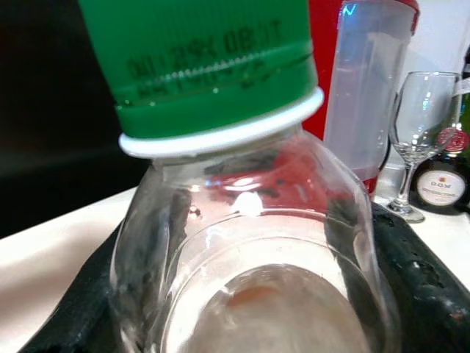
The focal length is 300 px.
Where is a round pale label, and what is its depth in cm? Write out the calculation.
Location: (441, 187)
Edge pixels: (441, 170), (441, 205)
Size in pixels = 205 - 170 = 35 px
True size: about 5.2 cm
Distance from the camera = focal length * true size / size in pixels = 300 * 5.2 / 35 = 44.6 cm
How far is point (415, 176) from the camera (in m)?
0.440
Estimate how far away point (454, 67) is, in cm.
47.2
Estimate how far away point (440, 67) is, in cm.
48.1
